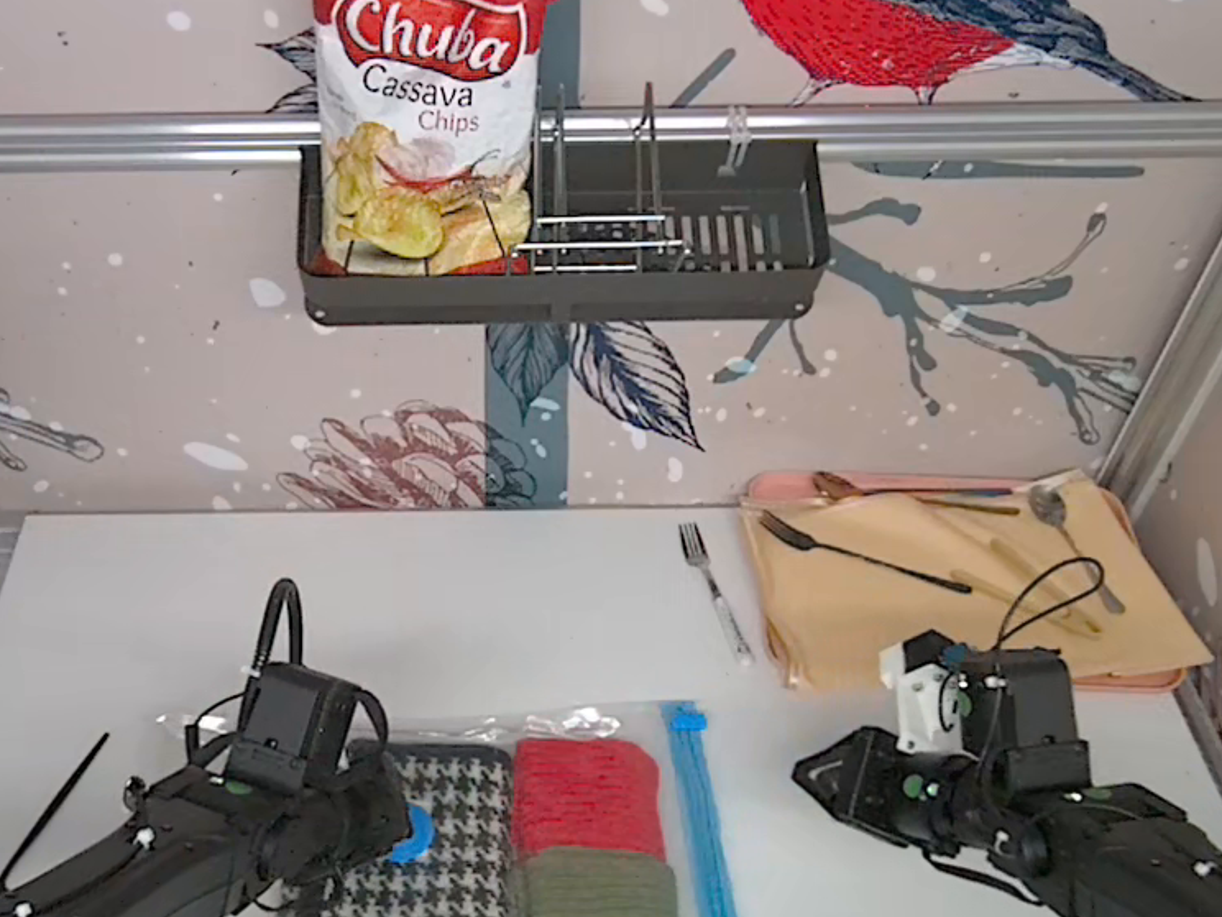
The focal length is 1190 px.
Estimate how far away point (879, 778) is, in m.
0.81
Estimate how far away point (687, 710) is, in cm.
106.2
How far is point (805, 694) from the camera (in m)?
1.07
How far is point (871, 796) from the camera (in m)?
0.80
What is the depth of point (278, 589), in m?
0.78
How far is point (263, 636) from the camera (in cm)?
74.7
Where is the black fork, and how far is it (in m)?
(938, 582), 1.174 m
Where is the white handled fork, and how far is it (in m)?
(739, 648), 1.114 m
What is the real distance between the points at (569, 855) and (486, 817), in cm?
7.3
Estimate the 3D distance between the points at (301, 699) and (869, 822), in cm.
38.8
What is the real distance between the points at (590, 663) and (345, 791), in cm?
35.8
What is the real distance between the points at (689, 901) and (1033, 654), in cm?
35.0
